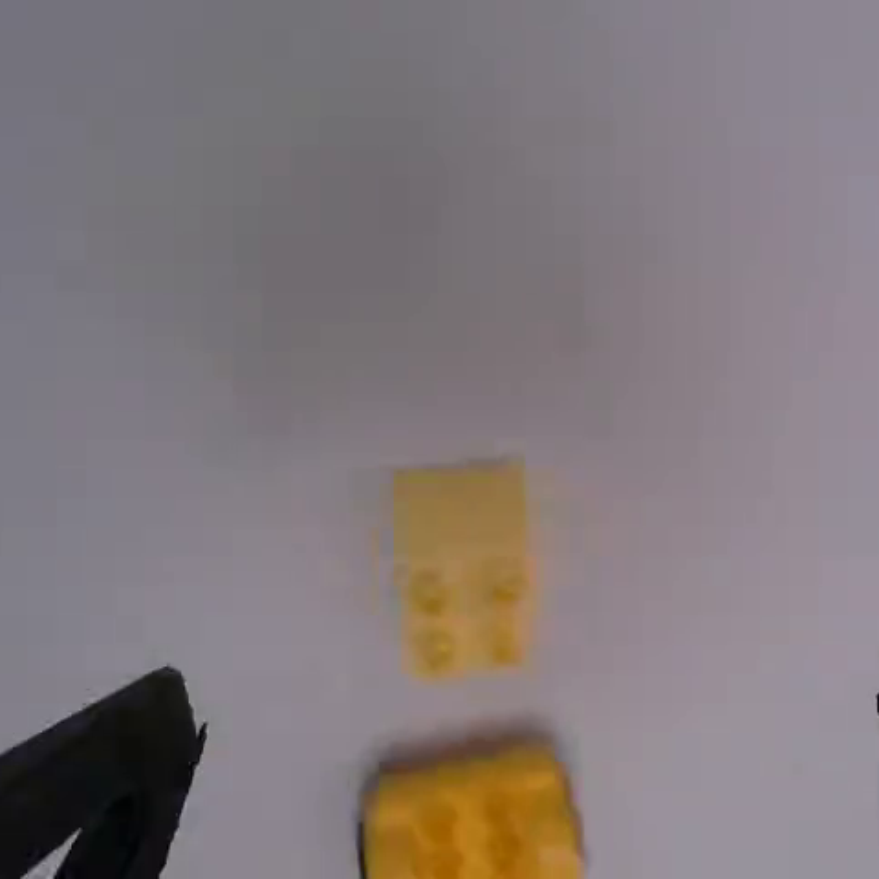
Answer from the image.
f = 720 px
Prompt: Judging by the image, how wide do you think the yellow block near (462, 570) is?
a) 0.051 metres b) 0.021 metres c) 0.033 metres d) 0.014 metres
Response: c

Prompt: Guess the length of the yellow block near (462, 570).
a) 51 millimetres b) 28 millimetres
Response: a

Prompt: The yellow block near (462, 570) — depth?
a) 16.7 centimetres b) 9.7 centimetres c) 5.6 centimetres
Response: a

